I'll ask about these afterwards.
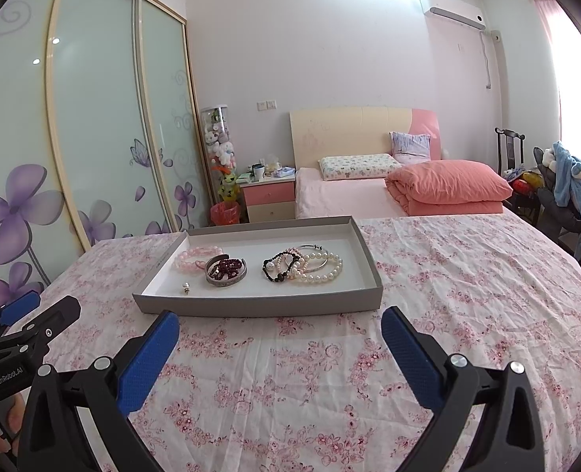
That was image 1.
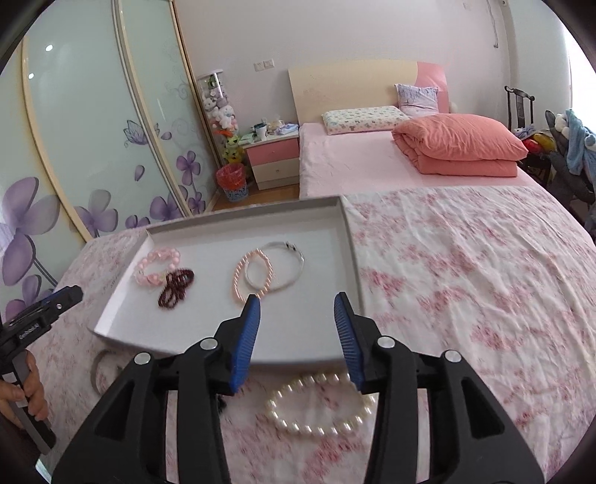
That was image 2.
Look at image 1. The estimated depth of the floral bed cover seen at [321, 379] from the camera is 7.7 inches.
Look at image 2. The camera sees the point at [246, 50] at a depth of 57.5 inches.
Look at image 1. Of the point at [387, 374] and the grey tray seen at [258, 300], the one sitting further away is the grey tray seen at [258, 300].
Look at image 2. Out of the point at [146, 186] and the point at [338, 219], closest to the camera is the point at [338, 219].
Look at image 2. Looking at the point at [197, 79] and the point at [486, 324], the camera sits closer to the point at [486, 324].
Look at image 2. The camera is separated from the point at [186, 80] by 59.4 inches.
